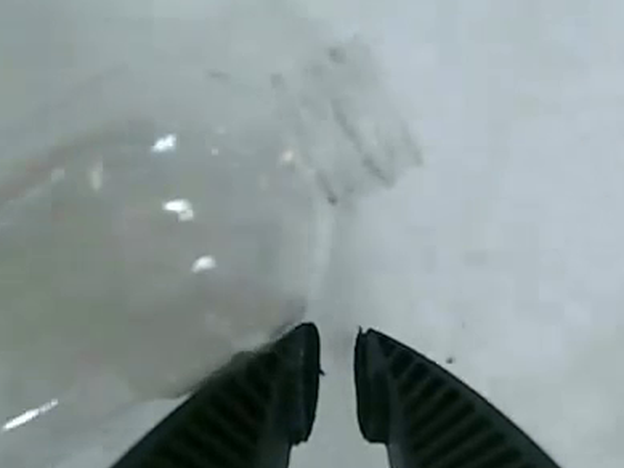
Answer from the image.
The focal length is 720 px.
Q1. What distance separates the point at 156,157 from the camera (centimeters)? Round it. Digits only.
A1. 14

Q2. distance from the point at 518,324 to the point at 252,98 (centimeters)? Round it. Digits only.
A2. 7

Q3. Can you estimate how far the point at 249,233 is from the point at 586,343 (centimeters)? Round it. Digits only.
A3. 7

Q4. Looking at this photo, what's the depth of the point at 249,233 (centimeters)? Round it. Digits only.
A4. 14

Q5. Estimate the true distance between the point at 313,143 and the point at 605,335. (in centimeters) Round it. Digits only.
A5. 7

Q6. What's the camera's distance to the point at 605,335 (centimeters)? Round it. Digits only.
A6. 14

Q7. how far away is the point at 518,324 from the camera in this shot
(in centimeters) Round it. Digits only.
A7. 14

